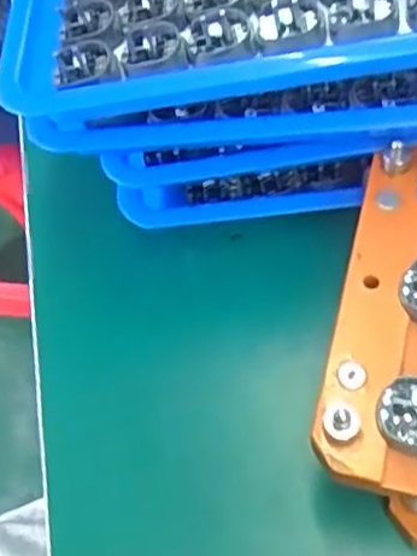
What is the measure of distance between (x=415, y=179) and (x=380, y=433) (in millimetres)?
112

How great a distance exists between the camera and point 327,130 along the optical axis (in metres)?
0.300

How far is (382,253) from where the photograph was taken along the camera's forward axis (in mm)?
291

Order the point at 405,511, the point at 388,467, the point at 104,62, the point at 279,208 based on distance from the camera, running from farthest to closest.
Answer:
the point at 279,208 → the point at 104,62 → the point at 405,511 → the point at 388,467

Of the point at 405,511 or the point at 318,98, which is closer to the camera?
the point at 405,511

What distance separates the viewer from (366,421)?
0.839ft

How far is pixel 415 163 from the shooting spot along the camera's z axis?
306mm

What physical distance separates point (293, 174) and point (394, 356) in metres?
0.123

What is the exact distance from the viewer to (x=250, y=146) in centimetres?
32.0

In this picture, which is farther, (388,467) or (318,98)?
(318,98)

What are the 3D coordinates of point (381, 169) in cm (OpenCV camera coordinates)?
(7.4, -4.6, 31.0)

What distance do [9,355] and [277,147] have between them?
3.289ft

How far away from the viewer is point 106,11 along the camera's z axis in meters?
0.321

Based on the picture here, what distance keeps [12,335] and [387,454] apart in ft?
3.464

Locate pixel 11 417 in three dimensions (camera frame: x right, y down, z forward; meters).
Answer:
(-0.321, 0.227, 1.245)

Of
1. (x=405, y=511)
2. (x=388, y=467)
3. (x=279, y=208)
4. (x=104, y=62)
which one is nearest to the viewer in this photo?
(x=388, y=467)

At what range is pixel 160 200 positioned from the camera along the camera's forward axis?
36.9cm

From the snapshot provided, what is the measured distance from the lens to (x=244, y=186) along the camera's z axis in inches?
14.29

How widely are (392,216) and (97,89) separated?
0.128m

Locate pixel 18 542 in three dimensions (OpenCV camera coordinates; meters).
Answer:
(-0.107, 0.148, 0.435)

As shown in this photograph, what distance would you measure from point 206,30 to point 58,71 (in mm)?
64

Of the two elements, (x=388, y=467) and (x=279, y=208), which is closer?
(x=388, y=467)

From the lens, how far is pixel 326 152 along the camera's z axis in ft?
1.036
